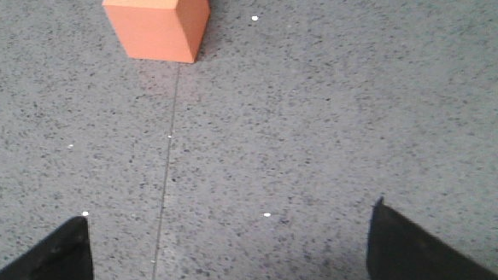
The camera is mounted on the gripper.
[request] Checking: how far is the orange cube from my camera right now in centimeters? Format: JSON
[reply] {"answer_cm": 31.1}
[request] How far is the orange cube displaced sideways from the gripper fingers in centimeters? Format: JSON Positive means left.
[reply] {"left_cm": 5.4}
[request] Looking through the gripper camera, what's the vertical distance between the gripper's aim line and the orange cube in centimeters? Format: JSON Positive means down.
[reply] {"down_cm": -4.8}
